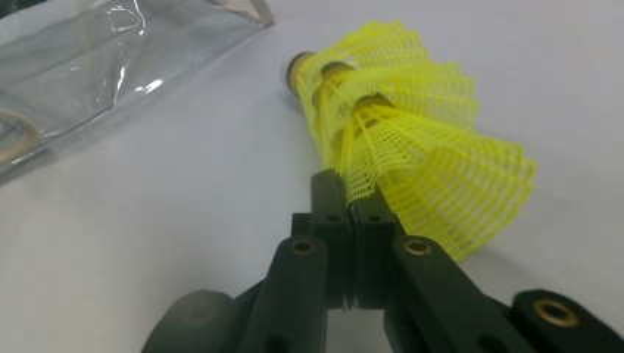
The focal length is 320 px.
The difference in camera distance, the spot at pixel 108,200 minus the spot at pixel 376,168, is 7.3 centimetres.
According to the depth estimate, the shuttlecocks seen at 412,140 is 9.4 centimetres from the camera.
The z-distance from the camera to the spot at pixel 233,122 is 18.8 centimetres.
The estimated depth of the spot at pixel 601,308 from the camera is 10.5 centimetres.
